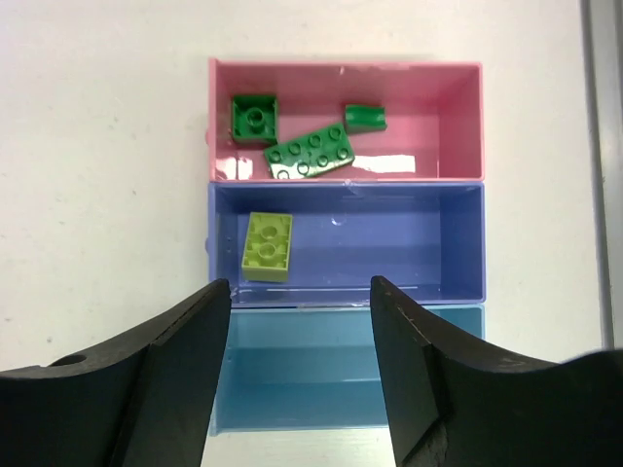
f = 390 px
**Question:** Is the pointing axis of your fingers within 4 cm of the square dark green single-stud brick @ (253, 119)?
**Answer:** no

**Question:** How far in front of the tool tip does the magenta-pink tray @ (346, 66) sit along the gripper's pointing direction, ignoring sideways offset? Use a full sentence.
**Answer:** The magenta-pink tray @ (346, 66) lies ahead of the gripper tips, along the gripper axis, by 14.9 cm.

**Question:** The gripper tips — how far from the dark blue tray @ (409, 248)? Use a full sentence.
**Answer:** From the end effector fingertips to the dark blue tray @ (409, 248) it is 17.2 cm.

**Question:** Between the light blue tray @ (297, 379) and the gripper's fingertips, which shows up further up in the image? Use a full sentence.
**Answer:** The gripper's fingertips are further up in the image.

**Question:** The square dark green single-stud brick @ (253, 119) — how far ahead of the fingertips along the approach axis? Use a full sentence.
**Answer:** Along where the gripper points, the separation between its tips and the square dark green single-stud brick @ (253, 119) is 17.1 cm.

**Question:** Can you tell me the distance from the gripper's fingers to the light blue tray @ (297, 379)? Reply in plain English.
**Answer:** Distance from the fingertips to the light blue tray @ (297, 379): 17.4 cm.

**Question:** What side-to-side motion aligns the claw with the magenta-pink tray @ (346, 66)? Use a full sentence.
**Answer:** To be in line with the magenta-pink tray @ (346, 66), the fingertips should slide 2.6 cm right.

